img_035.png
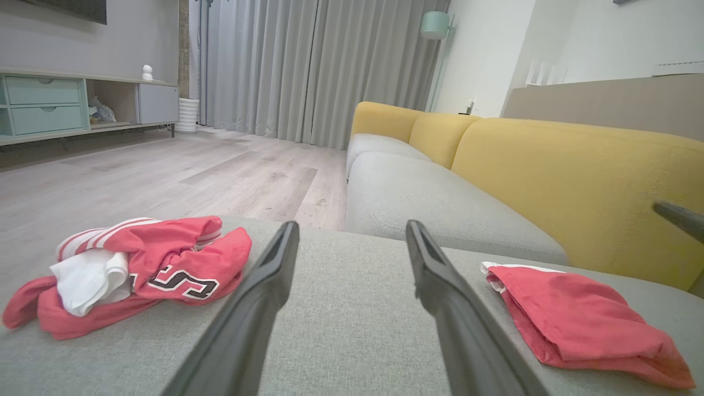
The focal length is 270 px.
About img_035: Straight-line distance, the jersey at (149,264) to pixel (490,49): 2.58 m.
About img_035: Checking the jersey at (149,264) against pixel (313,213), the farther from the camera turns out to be pixel (313,213).
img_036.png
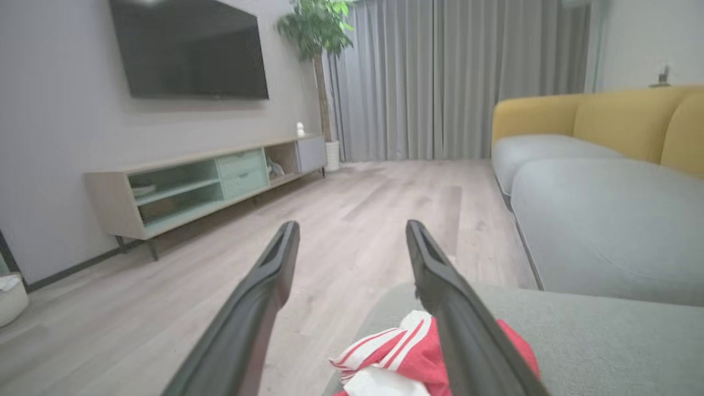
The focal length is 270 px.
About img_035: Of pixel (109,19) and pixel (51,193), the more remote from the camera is pixel (109,19).
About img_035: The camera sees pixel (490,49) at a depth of 2.06 m.
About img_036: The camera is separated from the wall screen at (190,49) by 1.81 m.
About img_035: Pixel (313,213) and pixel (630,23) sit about 1.87 m from each other.
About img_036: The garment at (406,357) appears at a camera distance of 0.24 m.
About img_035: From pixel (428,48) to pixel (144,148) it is 3.33 m.
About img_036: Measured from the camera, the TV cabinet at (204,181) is 1.75 m away.
